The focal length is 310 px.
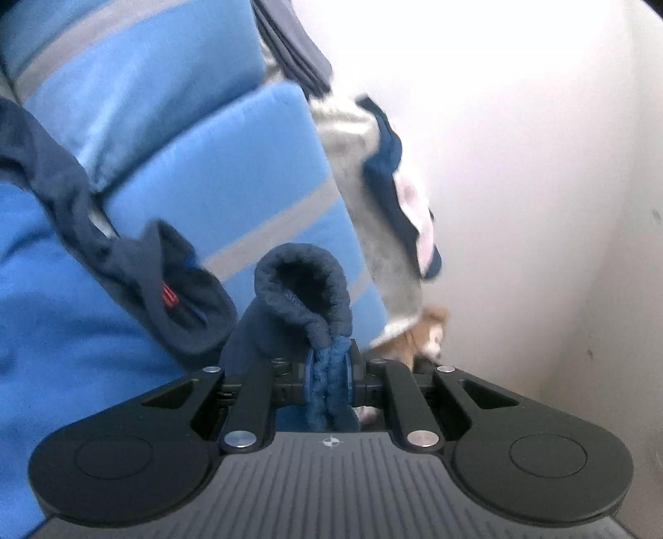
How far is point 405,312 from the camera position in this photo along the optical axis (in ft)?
2.861

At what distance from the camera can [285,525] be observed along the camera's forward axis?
0.038 metres

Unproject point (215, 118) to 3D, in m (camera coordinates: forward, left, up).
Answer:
(0.348, 0.156, 0.211)

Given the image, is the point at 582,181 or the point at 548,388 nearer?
the point at 582,181

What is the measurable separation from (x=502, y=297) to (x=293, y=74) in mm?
1181

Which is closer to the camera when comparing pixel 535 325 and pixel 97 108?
pixel 97 108

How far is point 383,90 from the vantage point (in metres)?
0.629

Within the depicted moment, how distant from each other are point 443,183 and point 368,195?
0.339 metres

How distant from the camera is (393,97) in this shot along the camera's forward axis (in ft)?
2.110

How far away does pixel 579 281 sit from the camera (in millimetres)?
1285

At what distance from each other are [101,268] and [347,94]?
0.615m

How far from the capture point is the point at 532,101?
664 mm

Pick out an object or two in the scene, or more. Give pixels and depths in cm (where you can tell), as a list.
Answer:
- dark blue garment (301, 286): 14.2 cm
- pale wall (517, 166): 80.7 cm
- grey blanket (372, 207): 63.0 cm
- small red tag (168, 296)
- bright blue fleece (50, 315)

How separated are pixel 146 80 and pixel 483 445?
40.8cm

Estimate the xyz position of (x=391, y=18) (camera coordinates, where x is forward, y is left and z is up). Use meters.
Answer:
(0.508, -0.134, 0.593)

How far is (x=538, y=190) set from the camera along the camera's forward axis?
0.874 metres

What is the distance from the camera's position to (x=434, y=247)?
0.757 metres

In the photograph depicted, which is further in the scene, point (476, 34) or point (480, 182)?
point (480, 182)
